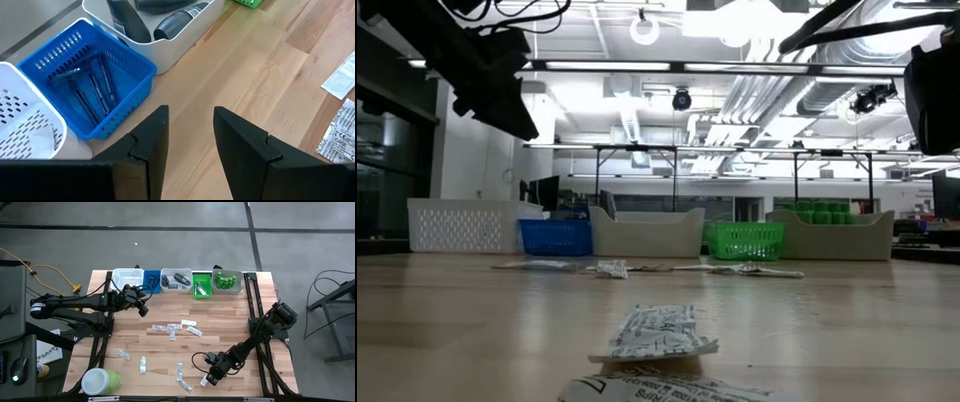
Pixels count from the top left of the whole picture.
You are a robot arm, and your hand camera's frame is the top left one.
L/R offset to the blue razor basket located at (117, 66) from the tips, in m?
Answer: Should be 0.093 metres to the left.
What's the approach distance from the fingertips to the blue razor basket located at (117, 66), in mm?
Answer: 217 millimetres forward.
